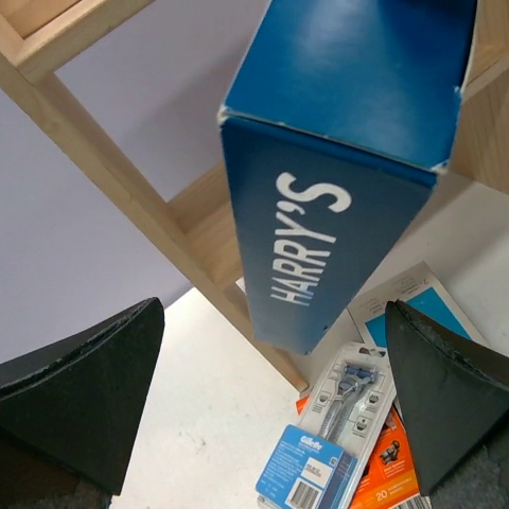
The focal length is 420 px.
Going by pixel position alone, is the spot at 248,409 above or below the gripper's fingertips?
below
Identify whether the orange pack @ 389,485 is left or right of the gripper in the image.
right
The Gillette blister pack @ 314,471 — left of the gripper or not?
no
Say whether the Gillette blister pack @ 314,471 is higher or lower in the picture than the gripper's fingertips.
lower
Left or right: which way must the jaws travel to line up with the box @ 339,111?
right
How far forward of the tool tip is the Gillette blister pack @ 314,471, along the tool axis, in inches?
0.3
